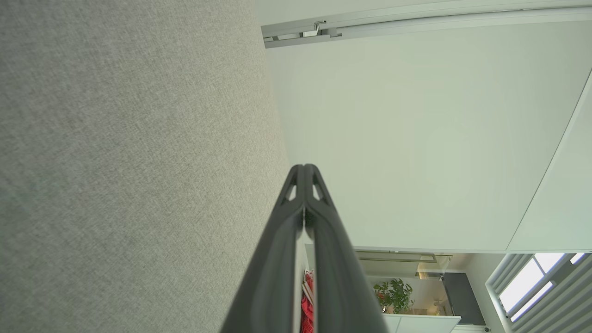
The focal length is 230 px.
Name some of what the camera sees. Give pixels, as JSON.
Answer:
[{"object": "plant", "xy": [393, 295]}]

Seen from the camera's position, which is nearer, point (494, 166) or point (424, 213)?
point (494, 166)

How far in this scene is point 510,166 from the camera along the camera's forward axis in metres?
0.749

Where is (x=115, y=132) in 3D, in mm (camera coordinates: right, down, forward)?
(-101, -15, 123)

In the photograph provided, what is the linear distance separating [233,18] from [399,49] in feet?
1.837

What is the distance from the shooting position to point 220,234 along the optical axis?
208mm

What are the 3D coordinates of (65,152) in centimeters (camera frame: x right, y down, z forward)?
(-11.0, -0.3, 10.3)

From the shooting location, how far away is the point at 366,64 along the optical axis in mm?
667

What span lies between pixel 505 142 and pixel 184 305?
95.6 centimetres

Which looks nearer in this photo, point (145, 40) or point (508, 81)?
point (145, 40)

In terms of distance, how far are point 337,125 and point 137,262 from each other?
705 millimetres

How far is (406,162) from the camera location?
798mm

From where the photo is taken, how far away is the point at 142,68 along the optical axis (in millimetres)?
136

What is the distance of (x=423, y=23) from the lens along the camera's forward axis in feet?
1.907

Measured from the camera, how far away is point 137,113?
13.4 cm

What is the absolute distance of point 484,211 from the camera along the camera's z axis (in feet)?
2.784

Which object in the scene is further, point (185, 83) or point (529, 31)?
point (529, 31)

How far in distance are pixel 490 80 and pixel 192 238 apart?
2.767 feet
